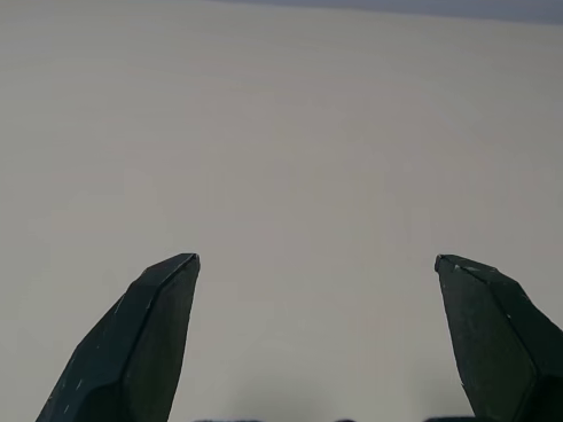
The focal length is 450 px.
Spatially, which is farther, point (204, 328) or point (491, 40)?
point (491, 40)

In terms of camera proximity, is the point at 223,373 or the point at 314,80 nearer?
the point at 223,373

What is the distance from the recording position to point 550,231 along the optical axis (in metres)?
0.324

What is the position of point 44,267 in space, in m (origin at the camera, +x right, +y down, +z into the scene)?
(-0.139, 0.033, 0.259)

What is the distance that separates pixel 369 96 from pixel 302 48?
0.173 m

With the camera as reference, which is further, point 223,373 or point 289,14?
point 289,14

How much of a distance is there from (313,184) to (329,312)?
137 millimetres

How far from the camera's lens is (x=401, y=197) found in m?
0.350

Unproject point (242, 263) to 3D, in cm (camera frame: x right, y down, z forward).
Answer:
(-2.4, 3.2, 27.3)

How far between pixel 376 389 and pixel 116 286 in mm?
149

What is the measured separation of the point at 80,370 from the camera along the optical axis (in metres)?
0.074

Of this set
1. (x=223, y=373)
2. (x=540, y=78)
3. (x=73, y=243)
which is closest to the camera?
(x=223, y=373)

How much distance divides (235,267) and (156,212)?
0.265ft

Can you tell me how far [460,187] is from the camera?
1.205 feet

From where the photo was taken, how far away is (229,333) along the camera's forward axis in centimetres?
22.7

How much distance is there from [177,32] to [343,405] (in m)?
0.608

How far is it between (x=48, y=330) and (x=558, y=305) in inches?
11.01

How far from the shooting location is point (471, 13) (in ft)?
2.241

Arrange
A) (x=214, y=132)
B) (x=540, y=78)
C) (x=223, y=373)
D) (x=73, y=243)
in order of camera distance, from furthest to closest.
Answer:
(x=540, y=78)
(x=214, y=132)
(x=73, y=243)
(x=223, y=373)

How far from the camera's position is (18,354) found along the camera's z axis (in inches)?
8.15

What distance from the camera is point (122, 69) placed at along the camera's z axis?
22.10 inches

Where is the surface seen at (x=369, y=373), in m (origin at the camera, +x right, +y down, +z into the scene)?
(0.042, 0.077, 0.212)

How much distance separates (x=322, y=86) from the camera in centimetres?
54.1
